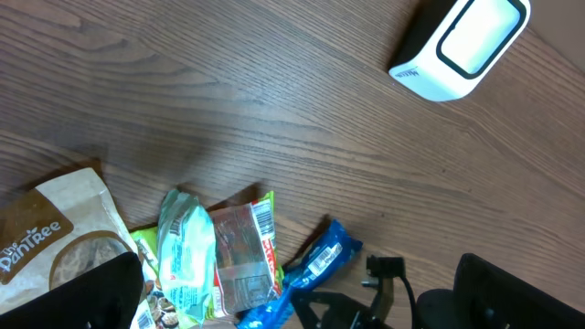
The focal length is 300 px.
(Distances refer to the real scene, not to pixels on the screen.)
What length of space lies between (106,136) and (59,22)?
11.0 centimetres

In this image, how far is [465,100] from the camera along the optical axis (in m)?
0.425

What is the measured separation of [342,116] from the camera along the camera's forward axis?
0.374 m

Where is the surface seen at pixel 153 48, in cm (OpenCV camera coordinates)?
(-14.2, -11.8, 29.7)

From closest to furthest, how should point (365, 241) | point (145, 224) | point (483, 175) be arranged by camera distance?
point (145, 224), point (365, 241), point (483, 175)

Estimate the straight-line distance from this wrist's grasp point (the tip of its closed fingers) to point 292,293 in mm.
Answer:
319

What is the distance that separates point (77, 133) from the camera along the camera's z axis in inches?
11.59

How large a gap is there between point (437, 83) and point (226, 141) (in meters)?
0.253

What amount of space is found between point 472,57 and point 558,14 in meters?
0.230

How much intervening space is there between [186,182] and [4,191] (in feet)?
0.555

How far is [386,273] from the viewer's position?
1.114 feet

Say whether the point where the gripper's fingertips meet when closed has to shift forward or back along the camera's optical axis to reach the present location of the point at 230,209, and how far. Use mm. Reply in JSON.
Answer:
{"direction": "forward", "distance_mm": 234}

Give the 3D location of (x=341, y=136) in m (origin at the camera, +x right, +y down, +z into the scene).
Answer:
(0.061, -0.037, 0.380)

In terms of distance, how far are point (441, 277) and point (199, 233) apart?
41.3 cm

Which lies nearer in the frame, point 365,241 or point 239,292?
point 239,292

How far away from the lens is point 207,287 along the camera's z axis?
293mm

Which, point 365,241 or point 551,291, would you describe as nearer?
point 365,241

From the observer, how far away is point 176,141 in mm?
323

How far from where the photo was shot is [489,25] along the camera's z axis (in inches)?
12.27

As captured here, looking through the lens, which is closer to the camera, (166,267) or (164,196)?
(166,267)

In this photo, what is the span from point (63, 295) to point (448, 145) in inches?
18.30

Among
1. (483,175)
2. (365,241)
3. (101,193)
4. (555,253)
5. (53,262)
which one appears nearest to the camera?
(53,262)

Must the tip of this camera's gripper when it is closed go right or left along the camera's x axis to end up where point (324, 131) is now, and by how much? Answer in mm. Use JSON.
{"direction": "right", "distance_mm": 40}

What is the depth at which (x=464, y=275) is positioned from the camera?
3.21 inches

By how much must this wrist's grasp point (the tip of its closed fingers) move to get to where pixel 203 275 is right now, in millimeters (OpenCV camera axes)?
(-89, 75, 198)

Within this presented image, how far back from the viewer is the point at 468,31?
31.2cm

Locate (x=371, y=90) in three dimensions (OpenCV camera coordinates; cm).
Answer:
(9.9, -9.7, 37.8)
